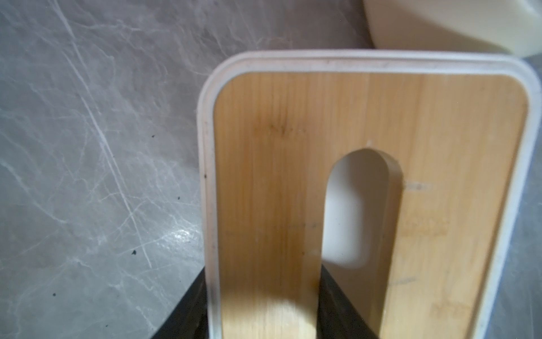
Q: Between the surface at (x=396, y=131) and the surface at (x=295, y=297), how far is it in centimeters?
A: ~7.3 centimetres
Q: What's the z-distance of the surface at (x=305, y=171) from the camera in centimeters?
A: ~7.0 centimetres
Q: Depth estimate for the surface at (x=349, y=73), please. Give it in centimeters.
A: ~6.6 centimetres
